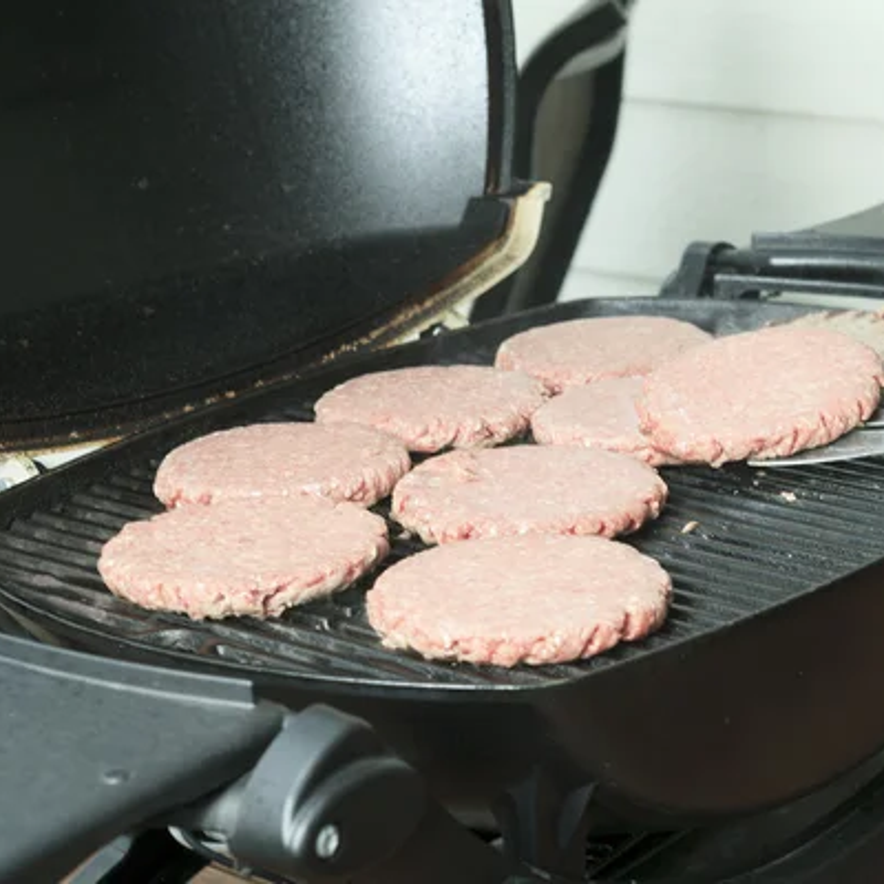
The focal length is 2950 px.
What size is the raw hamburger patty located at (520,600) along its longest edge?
0.120 m
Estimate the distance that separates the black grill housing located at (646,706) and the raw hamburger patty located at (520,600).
0.076 m
